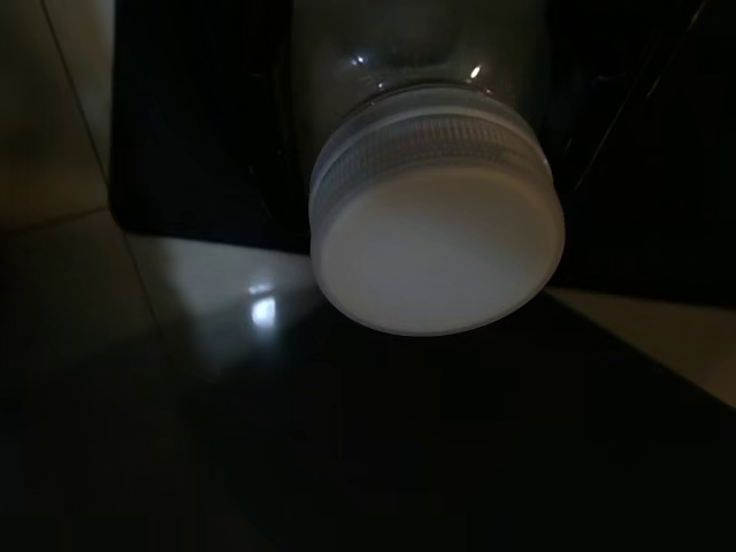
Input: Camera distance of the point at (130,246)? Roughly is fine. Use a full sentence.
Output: The range from the camera to the point at (130,246) is 58cm.
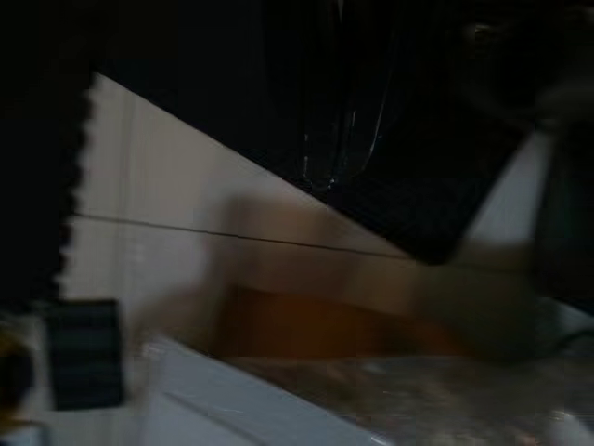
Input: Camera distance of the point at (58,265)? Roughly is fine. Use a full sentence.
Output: The range from the camera to the point at (58,265) is 61cm.
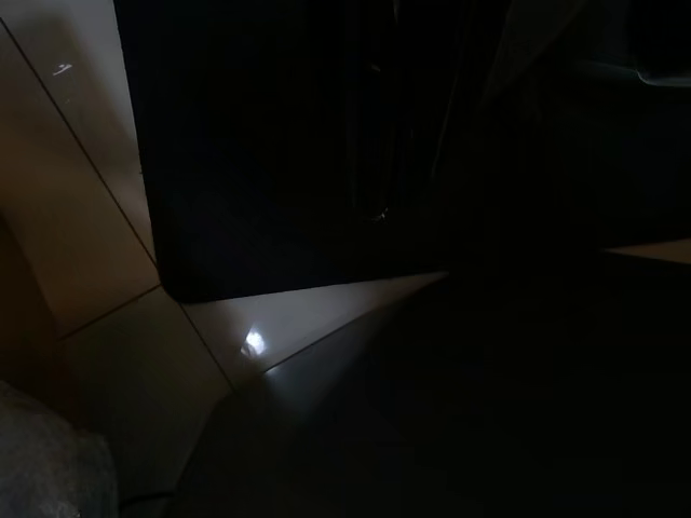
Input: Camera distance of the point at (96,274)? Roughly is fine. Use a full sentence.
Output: The range from the camera to the point at (96,274) is 53cm.
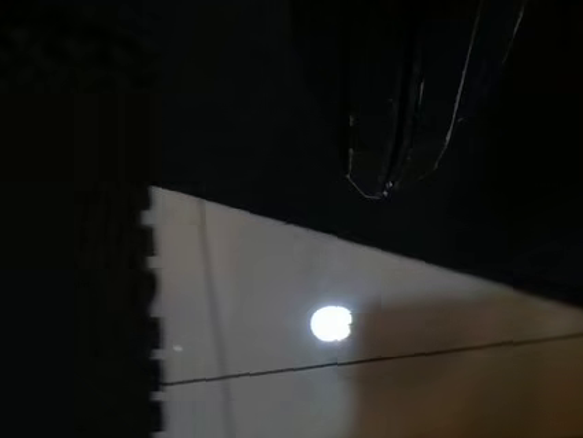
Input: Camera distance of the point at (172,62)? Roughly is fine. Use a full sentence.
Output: The range from the camera to the point at (172,62) is 60cm.
